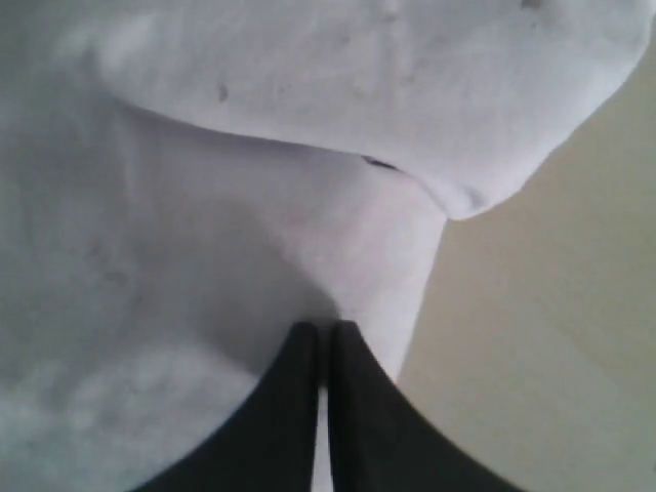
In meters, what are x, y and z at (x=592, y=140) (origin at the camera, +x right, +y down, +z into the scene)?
(0.079, -0.025, 0.152)

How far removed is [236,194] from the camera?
0.394ft

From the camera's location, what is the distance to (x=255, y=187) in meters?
0.12

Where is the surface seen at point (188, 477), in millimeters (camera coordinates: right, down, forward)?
(-17, 30, 61)

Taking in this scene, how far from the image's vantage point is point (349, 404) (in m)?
0.08

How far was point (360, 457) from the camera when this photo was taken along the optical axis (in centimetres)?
6.7

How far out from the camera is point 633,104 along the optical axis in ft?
0.49

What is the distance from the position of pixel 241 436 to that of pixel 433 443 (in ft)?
0.09

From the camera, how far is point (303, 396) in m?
0.09

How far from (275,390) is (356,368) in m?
0.02

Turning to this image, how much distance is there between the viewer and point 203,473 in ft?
0.20

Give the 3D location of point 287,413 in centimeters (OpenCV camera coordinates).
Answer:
(-0.6, 2.9, 7.9)

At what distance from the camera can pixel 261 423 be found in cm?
7.5

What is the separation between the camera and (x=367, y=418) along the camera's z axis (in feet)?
0.25
